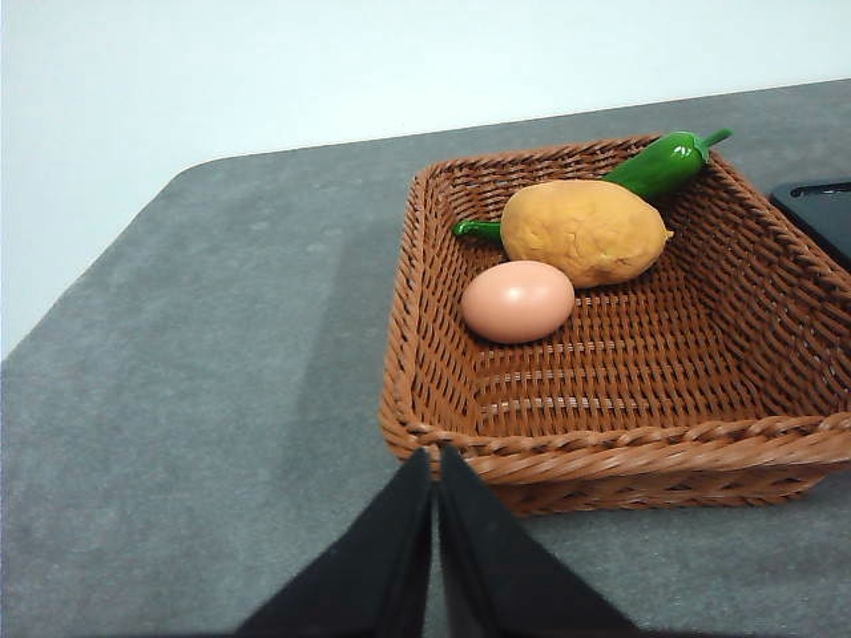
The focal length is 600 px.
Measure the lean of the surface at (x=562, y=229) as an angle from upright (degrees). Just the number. 32
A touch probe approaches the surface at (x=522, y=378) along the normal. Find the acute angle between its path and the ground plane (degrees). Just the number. 89
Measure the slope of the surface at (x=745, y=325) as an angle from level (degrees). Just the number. 67
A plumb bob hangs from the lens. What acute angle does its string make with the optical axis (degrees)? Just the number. 57
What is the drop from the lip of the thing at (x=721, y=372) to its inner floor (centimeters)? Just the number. 5.2
